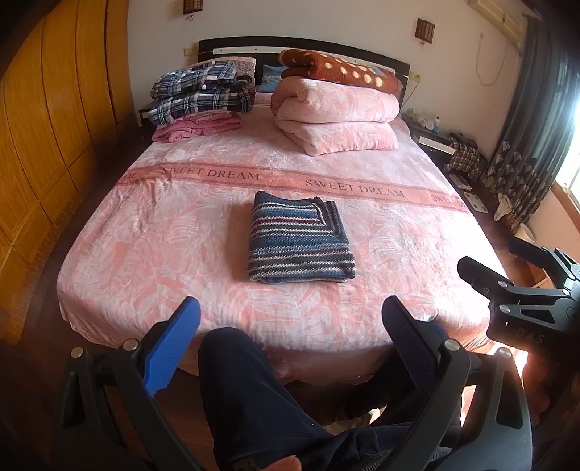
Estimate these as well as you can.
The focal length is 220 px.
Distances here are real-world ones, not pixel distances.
### Between pixel (316, 398) and pixel (372, 180), what's the distance? Reply in plain English.
Around 92.2 cm.

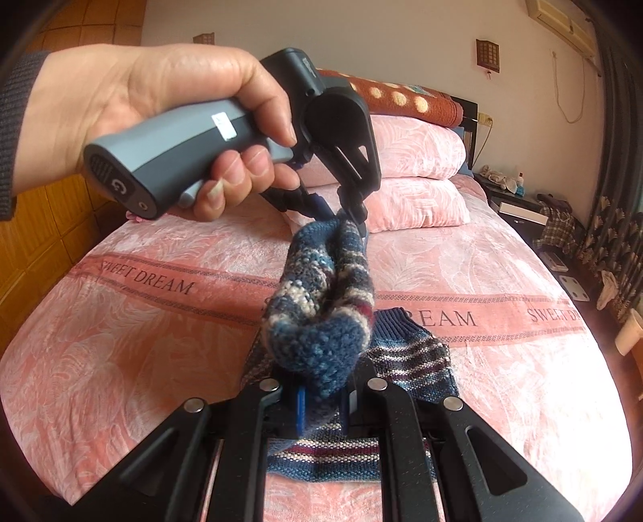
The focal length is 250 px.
### Between pixel (441, 200) and pixel (265, 294), what's the distance? Reply in plain English.
Around 57.1 cm.

